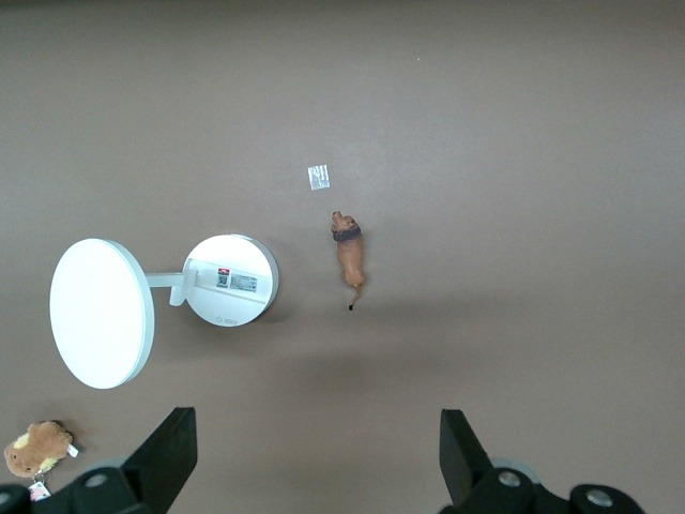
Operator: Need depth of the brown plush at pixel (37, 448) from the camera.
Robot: 56.5 centimeters.
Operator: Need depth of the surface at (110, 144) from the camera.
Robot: 55.2 centimeters.
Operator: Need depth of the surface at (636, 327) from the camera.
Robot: 53.8 centimeters.
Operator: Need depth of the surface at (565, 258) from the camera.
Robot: 53.5 centimeters.
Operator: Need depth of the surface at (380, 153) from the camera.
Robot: 53.6 centimeters.
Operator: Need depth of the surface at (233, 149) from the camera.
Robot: 54.5 centimeters.
